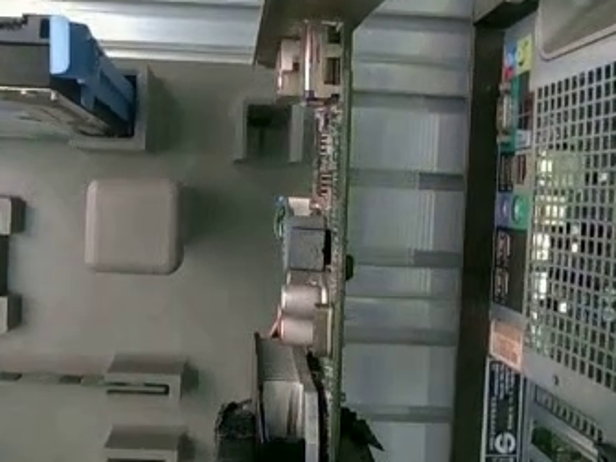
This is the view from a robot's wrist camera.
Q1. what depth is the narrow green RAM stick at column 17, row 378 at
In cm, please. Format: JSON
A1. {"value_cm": 33.9}

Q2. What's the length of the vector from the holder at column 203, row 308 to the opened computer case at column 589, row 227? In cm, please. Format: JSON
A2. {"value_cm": 18.2}

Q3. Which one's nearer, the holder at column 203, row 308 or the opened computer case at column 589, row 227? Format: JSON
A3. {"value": "opened computer case"}

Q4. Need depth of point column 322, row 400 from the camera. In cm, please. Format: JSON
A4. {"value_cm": 13.7}

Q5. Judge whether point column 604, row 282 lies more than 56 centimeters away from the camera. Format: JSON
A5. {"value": false}

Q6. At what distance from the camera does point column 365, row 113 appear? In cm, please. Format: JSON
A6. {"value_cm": 36.5}

